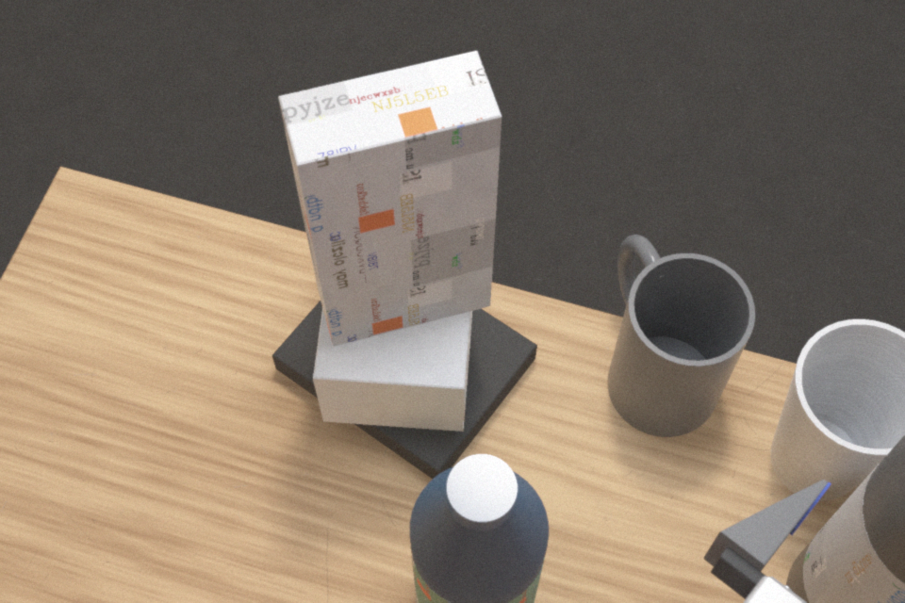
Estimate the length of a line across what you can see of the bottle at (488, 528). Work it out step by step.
Actual span ≈ 6.4 cm
Edge pixels: (409, 528), (548, 528)
Span in the image = 548 - 409 = 139 px
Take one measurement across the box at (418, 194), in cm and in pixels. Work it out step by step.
Actual span ≈ 9.1 cm
Edge pixels: (304, 221), (497, 177)
Span in the image = √((497 - 304)² + (221 - 177)²) = 198 px
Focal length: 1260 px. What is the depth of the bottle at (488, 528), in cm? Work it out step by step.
Distance from the camera = focal length × actual span / span in the image = 1260 × 6.4 / 139 = 58.0 cm
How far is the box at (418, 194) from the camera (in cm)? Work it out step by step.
Distance from the camera = focal length × actual span / span in the image = 1260 × 9.1 / 198 = 57.9 cm
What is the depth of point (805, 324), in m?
1.838
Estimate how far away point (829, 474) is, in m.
0.683
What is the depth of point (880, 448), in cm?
71.3
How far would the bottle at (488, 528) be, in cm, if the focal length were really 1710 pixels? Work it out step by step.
Distance from the camera = focal length × actual span / span in the image = 1710 × 6.4 / 139 = 78.7 cm
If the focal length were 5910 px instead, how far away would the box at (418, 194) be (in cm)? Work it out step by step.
Distance from the camera = focal length × actual span / span in the image = 5910 × 9.1 / 198 = 271.6 cm
